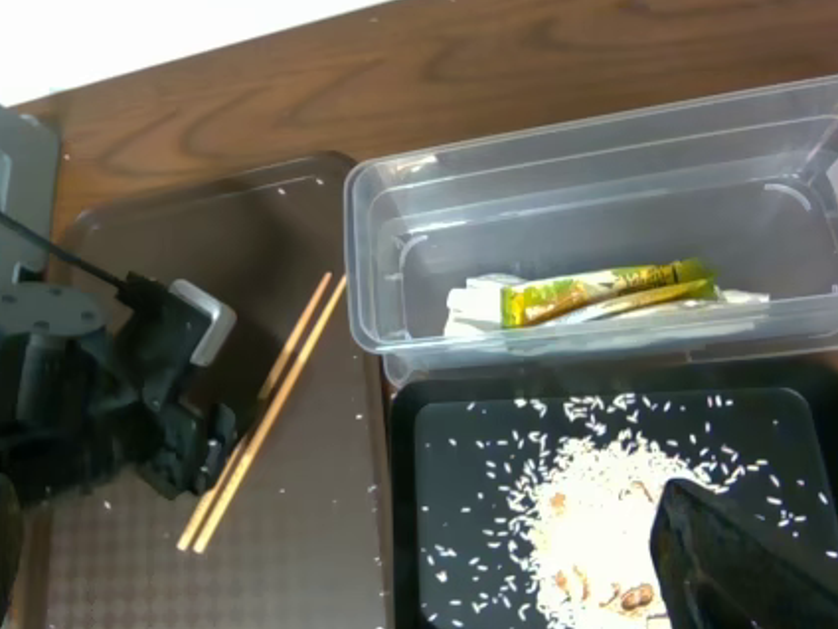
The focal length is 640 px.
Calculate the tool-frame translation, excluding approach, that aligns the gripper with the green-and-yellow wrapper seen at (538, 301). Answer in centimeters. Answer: right: 13.8; down: 10.9
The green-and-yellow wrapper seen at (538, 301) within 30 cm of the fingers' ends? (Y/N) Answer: N
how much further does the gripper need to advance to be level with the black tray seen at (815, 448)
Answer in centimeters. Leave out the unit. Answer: 24.0
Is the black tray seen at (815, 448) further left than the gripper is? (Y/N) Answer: N
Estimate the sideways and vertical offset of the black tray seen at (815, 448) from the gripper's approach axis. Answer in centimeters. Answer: right: 29.1; down: 16.9
